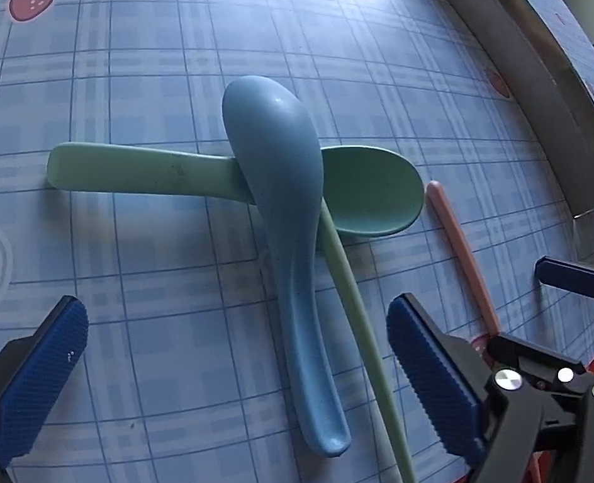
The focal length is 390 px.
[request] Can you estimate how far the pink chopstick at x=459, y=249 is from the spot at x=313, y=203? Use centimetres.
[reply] It comes to 9.8 centimetres.
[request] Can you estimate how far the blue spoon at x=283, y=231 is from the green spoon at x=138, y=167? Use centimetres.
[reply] It comes to 5.4 centimetres.
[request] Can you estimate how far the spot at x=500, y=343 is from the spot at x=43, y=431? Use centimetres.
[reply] It comes to 20.5 centimetres.
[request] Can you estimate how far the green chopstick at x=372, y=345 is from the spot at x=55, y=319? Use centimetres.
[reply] It comes to 11.1 centimetres.
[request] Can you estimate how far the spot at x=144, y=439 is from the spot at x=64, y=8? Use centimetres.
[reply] It comes to 19.4 centimetres.
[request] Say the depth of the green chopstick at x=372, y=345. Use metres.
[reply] Around 0.145 metres.
